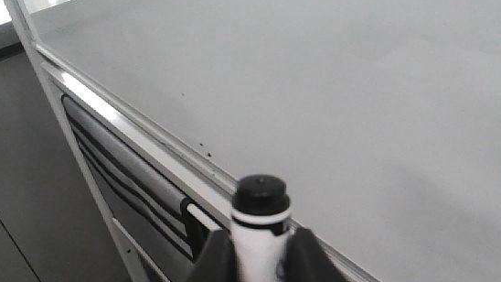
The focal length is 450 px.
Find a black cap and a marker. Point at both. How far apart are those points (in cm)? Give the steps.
Black cap: at (261, 192), depth ≈ 10.5 cm
Marker: at (261, 212), depth ≈ 10.4 cm
Offset in the image plane ≈ 0.5 cm
Depth offset = 10.5 - 10.4 = 0.1 cm
Distance = √(offset in the image plane² + depth offset²) = √(0.5² + 0.1²) = 0.5 cm
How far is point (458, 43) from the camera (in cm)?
15.9
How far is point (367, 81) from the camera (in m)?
0.200
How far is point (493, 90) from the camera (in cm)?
15.7
